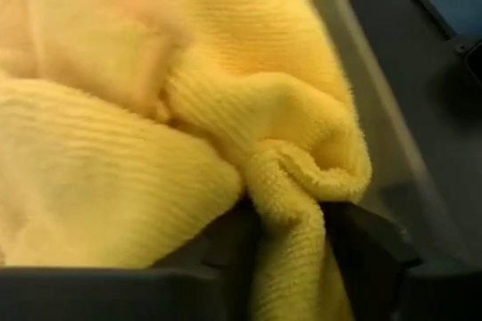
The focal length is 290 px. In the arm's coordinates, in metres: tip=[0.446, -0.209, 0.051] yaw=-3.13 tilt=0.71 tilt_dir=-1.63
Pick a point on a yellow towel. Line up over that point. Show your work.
Yellow towel: pixel (290, 196)
Going straight down, the gripper lands at: (292, 213)
Gap right in the picture ~ -0.004 m
Gap up in the picture ~ 0.001 m
Picture right, in the arm's axes = (cos(yaw), sin(yaw)) = (cos(-3.13), sin(-3.13)) = (-1.000, -0.012)
Picture up, in the arm's axes = (-sin(yaw), cos(yaw)) = (0.012, -1.000)
Move = gap right * picture right + gap up * picture up = -0.004 * (-1.000, -0.012) + 0.001 * (0.012, -1.000) = (0.004, -0.001) m
Target = tip + move = (0.446, -0.209) + (0.004, -0.001) = (0.450, -0.210) m
Length of the move = sqrt(0.004**2 + (-0.001)**2) = 0.004 m
Lined up before the move (within 0.02 m)? 0.004 < 0.02, so yes
